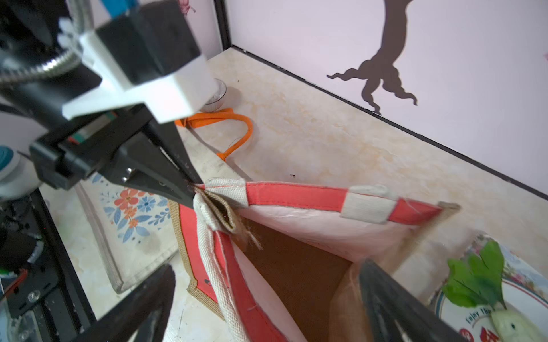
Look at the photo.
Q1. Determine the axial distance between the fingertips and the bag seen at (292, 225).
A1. 8.9 centimetres

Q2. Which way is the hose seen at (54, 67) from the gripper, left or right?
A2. Left

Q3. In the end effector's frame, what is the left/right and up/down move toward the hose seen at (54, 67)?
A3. 13.9 centimetres left and 8.5 centimetres up

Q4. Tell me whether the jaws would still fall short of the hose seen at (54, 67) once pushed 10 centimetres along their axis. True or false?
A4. False

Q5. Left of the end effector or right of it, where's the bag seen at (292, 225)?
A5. Right

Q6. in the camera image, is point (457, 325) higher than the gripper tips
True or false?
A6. False

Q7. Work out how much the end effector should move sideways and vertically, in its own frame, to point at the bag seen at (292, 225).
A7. 2.4 centimetres right and 5.3 centimetres down

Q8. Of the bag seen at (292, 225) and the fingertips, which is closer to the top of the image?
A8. The bag seen at (292, 225)

